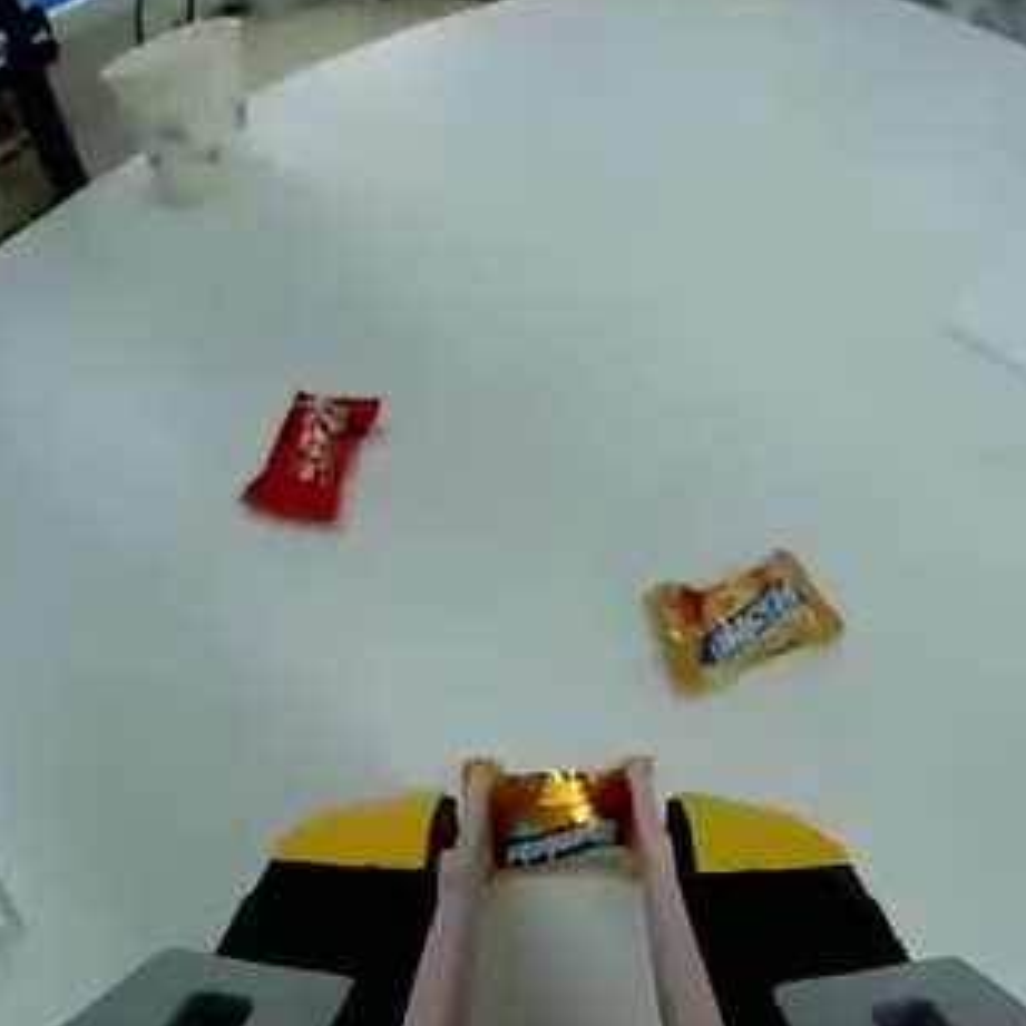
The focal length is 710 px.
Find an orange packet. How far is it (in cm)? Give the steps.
Position in the image: (746, 623)
Edge pixels: (731, 575), (760, 664)
Size in pixels = sqrt((760 - 731)**2 + (664 - 575)**2) = 94 px
Real size ~ 2.3 cm
Depth = focal length * real size / size in pixels = 710 * 2.3 / 94 = 17.4 cm
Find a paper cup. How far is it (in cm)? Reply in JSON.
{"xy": [178, 105], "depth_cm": 26.9}
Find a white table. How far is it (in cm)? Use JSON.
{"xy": [820, 312], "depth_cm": 24.1}
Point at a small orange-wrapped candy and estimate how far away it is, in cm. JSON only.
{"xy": [559, 823], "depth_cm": 12.3}
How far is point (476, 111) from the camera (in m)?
0.36
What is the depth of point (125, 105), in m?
0.26
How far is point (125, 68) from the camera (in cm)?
25.4
